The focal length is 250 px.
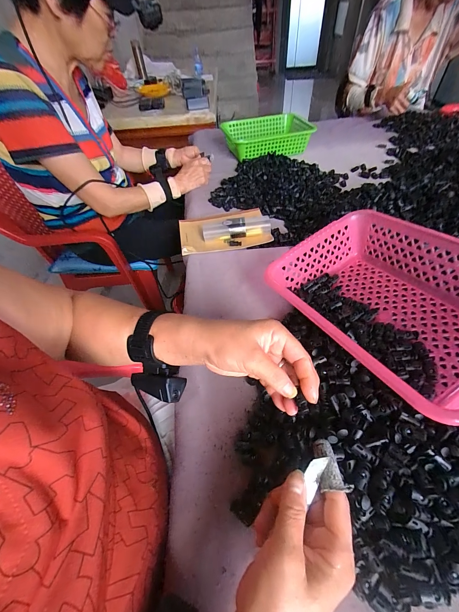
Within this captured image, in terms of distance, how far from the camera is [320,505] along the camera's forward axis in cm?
21.6

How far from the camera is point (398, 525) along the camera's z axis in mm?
226

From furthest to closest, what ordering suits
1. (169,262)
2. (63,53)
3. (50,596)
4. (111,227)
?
(169,262)
(111,227)
(63,53)
(50,596)

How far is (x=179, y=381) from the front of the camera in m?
0.309

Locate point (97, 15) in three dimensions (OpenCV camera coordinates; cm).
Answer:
(-26.9, -59.3, 56.2)

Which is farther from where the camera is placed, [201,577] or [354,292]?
[354,292]

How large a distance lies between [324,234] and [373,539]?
39.8cm

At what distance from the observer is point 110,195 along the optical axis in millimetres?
678

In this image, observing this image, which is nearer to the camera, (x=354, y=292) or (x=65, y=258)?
(x=354, y=292)

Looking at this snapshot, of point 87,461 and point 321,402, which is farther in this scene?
point 321,402

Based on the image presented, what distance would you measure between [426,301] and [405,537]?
291 mm

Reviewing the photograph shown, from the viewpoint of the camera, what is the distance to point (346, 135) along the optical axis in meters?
1.062

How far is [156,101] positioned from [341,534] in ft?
7.413

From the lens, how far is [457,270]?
331mm

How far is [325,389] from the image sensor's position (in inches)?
12.53

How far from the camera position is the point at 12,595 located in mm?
137

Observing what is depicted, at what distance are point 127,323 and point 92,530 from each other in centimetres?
18.9

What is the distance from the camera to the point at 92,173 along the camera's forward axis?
64.9 cm

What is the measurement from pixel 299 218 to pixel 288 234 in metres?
0.062

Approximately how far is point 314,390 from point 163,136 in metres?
1.828

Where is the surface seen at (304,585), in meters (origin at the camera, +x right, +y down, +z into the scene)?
(0.052, 0.194, 0.165)

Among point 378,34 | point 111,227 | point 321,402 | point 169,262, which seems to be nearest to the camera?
point 321,402

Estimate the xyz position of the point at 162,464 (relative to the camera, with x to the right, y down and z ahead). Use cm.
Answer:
(-8.4, 20.3, 31.6)
